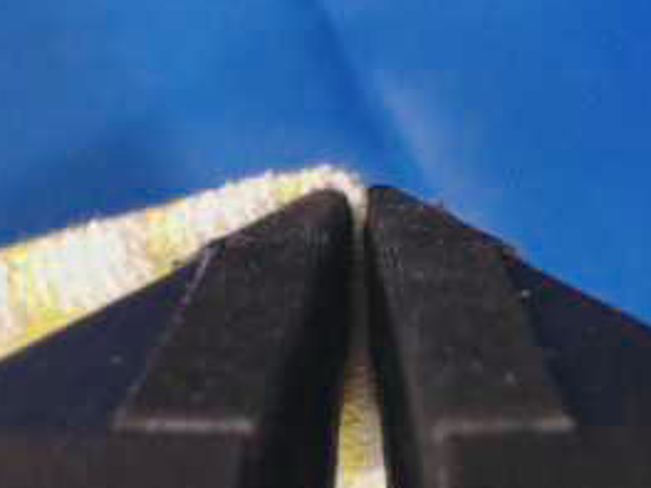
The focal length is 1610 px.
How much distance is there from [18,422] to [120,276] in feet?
0.302

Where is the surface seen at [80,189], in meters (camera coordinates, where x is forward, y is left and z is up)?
(0.297, 0.045, 0.010)

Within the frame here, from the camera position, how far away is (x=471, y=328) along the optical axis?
0.107 meters

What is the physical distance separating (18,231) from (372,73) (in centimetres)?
7.2

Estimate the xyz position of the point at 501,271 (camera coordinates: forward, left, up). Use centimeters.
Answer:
(12.0, -1.3, -0.2)

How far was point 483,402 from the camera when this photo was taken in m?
0.094

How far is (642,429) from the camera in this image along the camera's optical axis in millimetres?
89

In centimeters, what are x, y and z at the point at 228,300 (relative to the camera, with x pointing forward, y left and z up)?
(11.4, 0.7, -0.4)

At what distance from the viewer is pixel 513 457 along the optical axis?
8.6 cm

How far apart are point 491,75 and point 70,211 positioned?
0.083m

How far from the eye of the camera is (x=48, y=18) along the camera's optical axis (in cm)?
30.5

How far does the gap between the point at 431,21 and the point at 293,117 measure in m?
0.033

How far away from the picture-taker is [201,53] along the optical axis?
0.998ft

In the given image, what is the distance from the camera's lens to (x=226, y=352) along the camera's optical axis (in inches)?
4.03

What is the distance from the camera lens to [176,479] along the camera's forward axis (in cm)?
8.4

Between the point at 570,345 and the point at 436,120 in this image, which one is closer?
the point at 570,345

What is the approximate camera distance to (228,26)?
306 millimetres

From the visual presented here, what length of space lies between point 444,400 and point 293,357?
1.2 centimetres

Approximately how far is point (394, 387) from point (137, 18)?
0.200m
